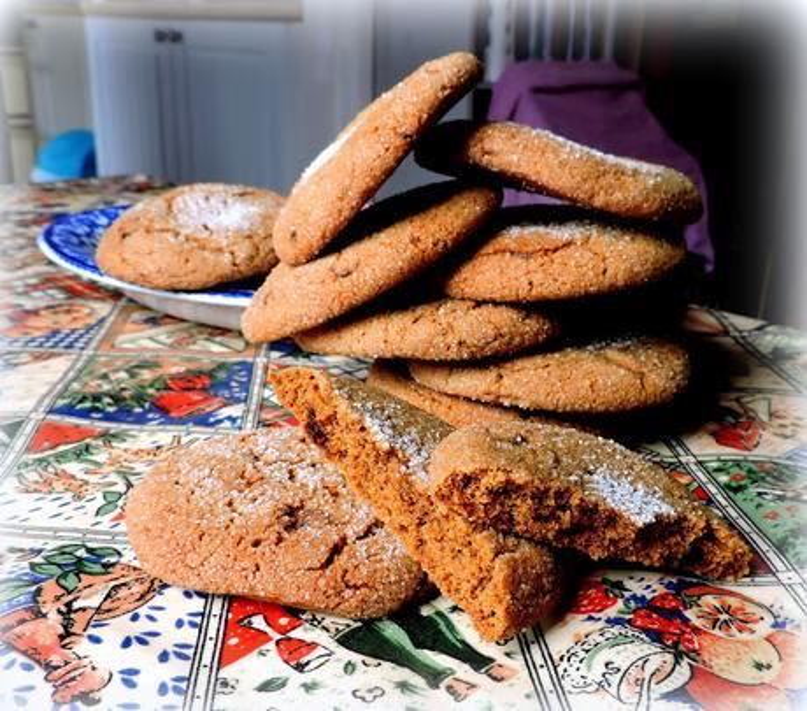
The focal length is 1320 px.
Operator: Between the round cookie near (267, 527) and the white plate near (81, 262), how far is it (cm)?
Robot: The distance separating the white plate near (81, 262) and the round cookie near (267, 527) is roughly 24 centimeters.
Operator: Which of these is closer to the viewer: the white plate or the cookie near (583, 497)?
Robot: Of the white plate and the cookie near (583, 497), the camera is closer to the cookie.
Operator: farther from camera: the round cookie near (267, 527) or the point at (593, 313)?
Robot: Of the pair the round cookie near (267, 527) and the point at (593, 313), the one farther out is the point at (593, 313).
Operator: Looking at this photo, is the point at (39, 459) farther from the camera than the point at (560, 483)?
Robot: yes
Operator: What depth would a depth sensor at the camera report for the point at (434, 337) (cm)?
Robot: Along the camera's viewing axis, the point at (434, 337) is 40 centimeters out.
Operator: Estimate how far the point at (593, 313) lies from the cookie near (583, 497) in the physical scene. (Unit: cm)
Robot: The estimated distance from the point at (593, 313) to the cookie near (583, 497) is 12 centimeters.
